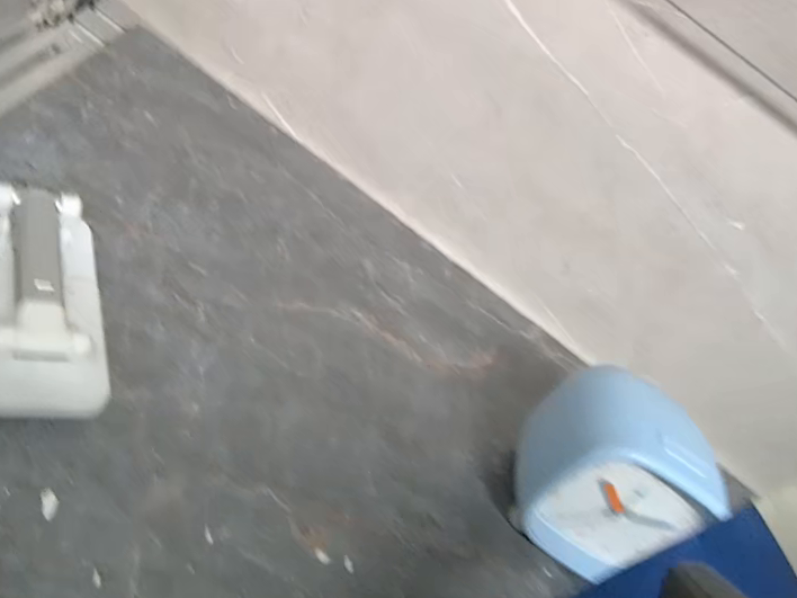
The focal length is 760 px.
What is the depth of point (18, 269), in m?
0.35
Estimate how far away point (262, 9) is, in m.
0.59
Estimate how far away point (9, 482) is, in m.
0.31
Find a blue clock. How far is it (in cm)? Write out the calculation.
Position in the image: (617, 466)
Edge pixels: (516, 512), (694, 423)
Apparent span = sqrt((694 - 516)^2 + (512 - 423)^2) = 199 px
Actual span: about 10.3 cm
Depth = focal length * actual span / apparent span = 760 * 10.3 / 199 = 39.3 cm
